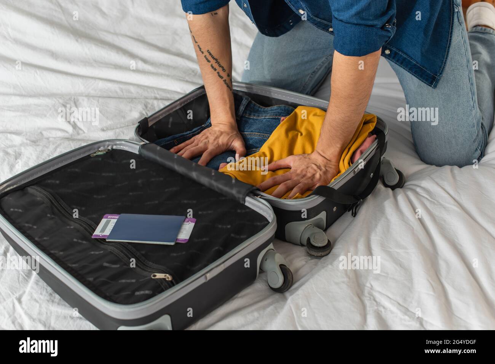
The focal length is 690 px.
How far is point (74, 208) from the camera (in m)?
1.205
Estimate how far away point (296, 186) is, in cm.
127.8
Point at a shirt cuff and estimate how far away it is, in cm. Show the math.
Location: (360, 37)
Edge pixels: (333, 38), (393, 35)
Size in pixels = sqrt((393 - 333)^2 + (38 - 35)^2) = 60 px
Real size: about 10.3 cm
Depth = focal length * real size / size in pixels = 690 * 10.3 / 60 = 118.5 cm
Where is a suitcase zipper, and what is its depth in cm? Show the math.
Location: (108, 244)
Edge pixels: (30, 186), (171, 286)
Size in pixels = sqrt((171 - 30)^2 + (286 - 186)^2) = 173 px
Real size: about 27.8 cm
Depth = focal length * real size / size in pixels = 690 * 27.8 / 173 = 110.9 cm
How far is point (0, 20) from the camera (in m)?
1.801
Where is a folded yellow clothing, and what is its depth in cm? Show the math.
Location: (297, 143)
Edge pixels: (221, 171), (374, 115)
Size in pixels = sqrt((374 - 221)^2 + (171 - 115)^2) = 163 px
Real size: about 32.8 cm
Depth = focal length * real size / size in pixels = 690 * 32.8 / 163 = 138.8 cm
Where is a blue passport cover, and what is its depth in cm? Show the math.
Location: (146, 228)
Edge pixels: (110, 231), (181, 225)
Size in pixels = sqrt((181 - 110)^2 + (231 - 225)^2) = 71 px
Real size: about 11.9 cm
Depth = focal length * real size / size in pixels = 690 * 11.9 / 71 = 115.6 cm
